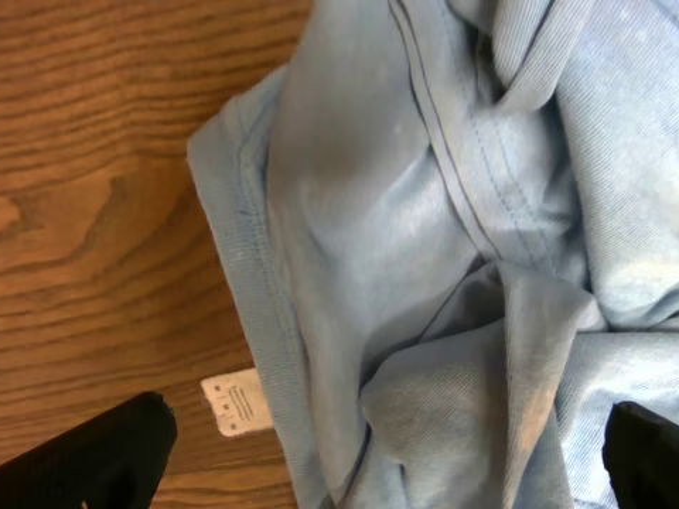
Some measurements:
Do we move right or left to line up with the small white tag?
left
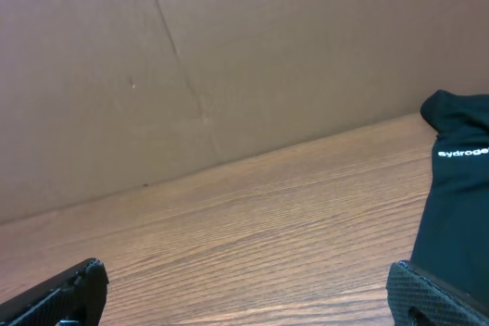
Do we move right or left to line up with the black garment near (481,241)?
right
